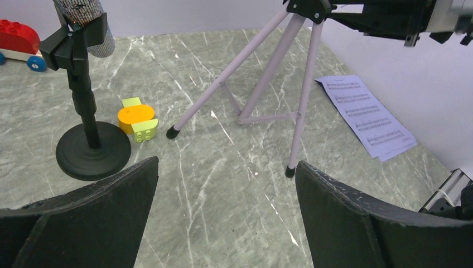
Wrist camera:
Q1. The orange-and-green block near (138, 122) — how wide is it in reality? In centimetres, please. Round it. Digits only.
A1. 8

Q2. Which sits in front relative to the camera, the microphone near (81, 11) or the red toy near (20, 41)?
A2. microphone

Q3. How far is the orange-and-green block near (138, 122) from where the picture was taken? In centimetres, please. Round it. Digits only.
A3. 43

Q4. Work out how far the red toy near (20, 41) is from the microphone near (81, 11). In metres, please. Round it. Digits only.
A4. 0.31

